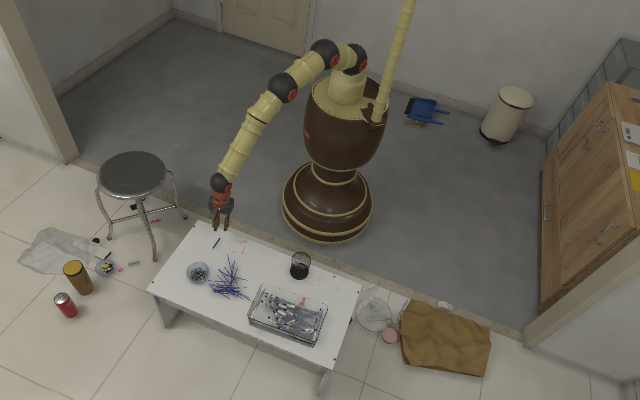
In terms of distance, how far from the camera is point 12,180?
2396 mm

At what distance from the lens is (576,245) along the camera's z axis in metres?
2.083

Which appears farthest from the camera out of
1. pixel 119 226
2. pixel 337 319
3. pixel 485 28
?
pixel 485 28

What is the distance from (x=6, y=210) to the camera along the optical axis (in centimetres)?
226.3

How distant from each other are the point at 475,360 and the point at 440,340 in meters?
0.182

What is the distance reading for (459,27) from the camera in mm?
2985

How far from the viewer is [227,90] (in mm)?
3195

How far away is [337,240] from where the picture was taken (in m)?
2.358

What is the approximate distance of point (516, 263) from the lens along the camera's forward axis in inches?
97.73

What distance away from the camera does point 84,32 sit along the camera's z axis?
2.921m

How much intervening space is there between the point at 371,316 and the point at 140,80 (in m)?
2.431

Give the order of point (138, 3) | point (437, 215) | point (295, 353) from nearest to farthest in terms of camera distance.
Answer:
point (295, 353), point (437, 215), point (138, 3)

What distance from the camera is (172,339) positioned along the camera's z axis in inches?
76.19

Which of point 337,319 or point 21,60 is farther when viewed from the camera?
point 21,60

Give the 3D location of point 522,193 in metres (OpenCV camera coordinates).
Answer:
(1.407, -0.045, 2.881)

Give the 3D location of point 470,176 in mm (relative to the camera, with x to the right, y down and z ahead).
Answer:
(1062, -166, 2924)

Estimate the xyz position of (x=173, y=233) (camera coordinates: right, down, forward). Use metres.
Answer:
(-0.815, 0.186, 2.307)

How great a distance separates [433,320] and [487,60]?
6.617 feet

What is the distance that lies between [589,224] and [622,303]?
46.5 cm

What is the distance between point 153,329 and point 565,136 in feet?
9.007

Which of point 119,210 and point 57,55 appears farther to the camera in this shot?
point 57,55

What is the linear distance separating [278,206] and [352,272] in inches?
24.02

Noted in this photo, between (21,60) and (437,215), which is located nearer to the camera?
(21,60)
